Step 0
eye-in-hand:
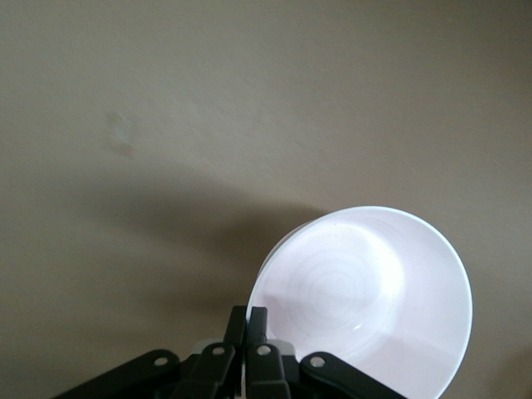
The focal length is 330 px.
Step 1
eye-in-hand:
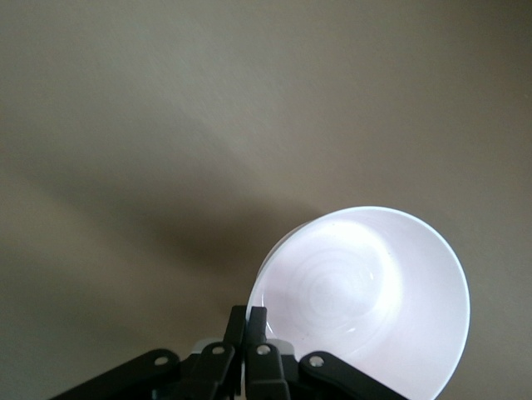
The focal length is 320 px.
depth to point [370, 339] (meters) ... 0.206
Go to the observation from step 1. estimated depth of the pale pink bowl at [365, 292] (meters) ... 0.209
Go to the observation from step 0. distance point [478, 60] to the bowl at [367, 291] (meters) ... 0.209
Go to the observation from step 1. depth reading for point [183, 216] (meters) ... 0.258
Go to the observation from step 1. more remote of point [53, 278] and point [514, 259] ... point [514, 259]
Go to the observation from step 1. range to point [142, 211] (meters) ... 0.252
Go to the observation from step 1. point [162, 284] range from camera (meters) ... 0.264
